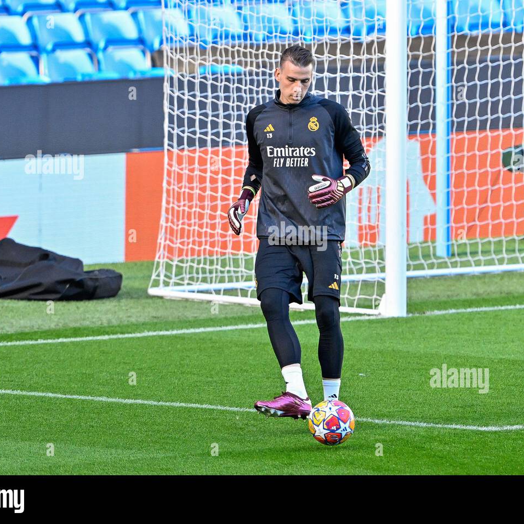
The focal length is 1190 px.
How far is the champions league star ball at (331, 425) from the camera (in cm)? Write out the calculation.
Opposite edges: (307, 422), (355, 422)
Real size: about 19.3 cm
Apparent size = 355 - 307 = 48 px
Depth = focal length * real size / apparent size = 1190 * 19.3 / 48 = 478.5 cm
